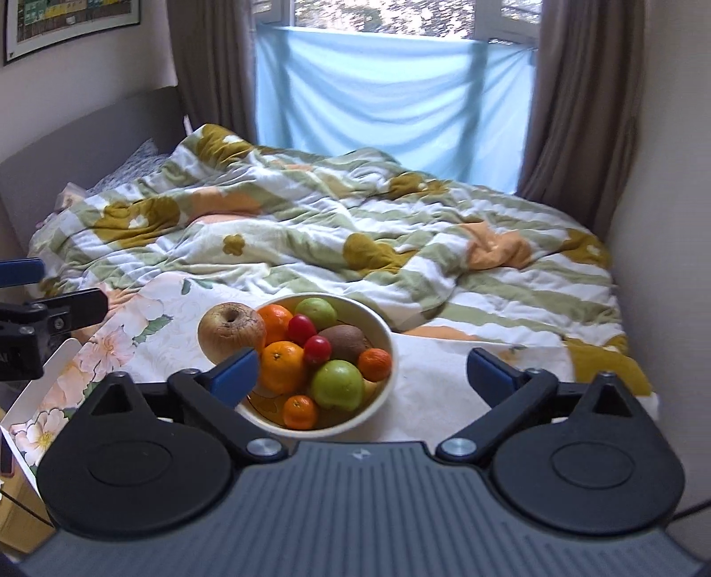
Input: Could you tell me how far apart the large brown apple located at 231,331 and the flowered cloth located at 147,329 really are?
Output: Straight line: 0.212 metres.
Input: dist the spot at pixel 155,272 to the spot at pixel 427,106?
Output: Around 1.221 metres.
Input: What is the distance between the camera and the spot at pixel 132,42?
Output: It's roughly 1.000 metres from the lens.
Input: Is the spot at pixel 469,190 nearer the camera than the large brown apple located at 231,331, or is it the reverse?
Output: The closer one is the large brown apple located at 231,331.
